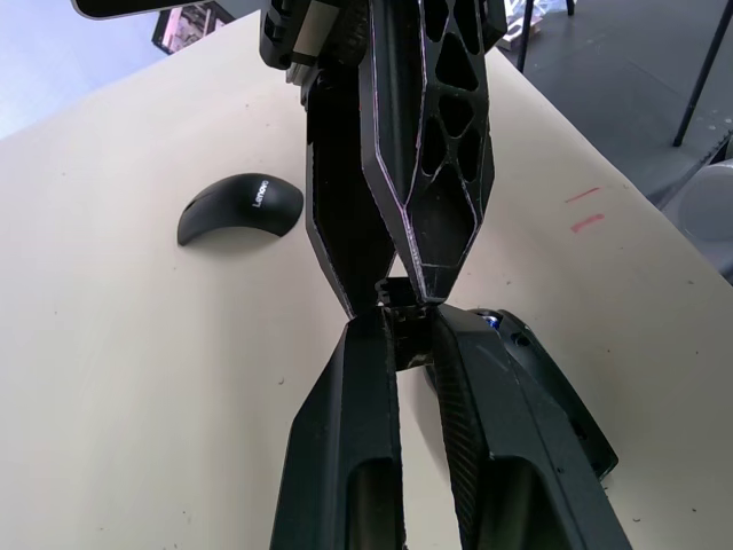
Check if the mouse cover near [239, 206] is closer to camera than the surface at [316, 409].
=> no
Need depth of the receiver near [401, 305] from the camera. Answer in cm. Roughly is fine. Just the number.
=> 10
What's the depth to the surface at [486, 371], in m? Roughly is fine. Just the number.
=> 0.07
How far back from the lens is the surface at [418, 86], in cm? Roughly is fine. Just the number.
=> 8
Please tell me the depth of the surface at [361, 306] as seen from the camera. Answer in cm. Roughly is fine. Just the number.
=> 12
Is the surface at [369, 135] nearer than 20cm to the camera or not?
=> yes
